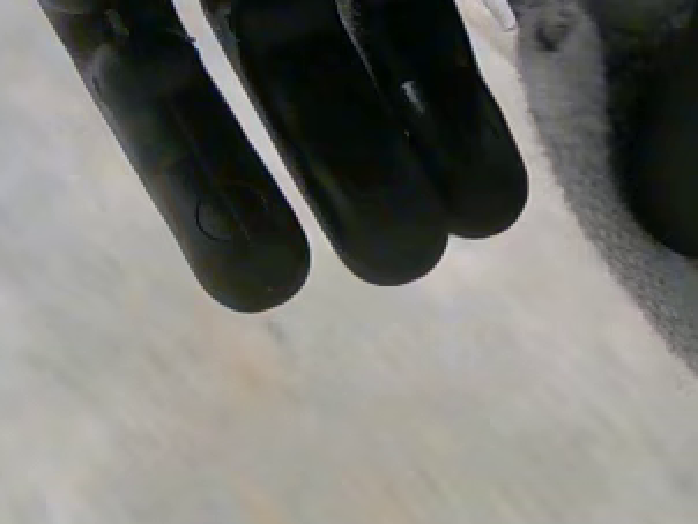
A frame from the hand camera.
point column 239, row 416 depth (from camera): 617 mm.
more distant: point column 511, row 289 or point column 58, row 315: Point column 58, row 315.
depth at point column 42, row 280: 724 mm.
measured depth of point column 5, row 453: 664 mm.
shallower of point column 19, row 298 and point column 528, row 462: Point column 528, row 462.
point column 511, row 289 to point column 19, row 298 dist: 373 mm.
